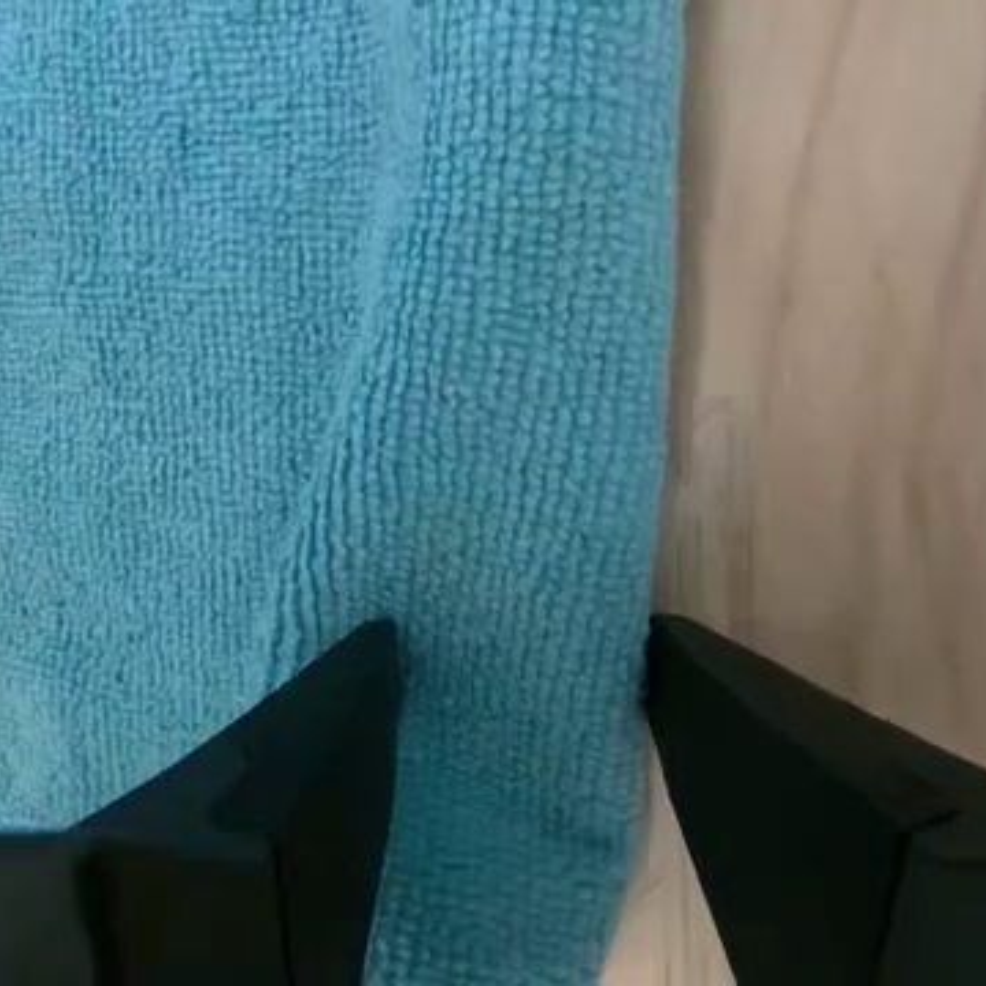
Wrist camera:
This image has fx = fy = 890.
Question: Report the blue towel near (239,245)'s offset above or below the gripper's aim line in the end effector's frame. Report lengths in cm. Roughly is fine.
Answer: Up by 5 cm.

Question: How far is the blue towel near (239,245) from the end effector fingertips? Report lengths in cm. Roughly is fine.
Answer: Approximately 6 cm.

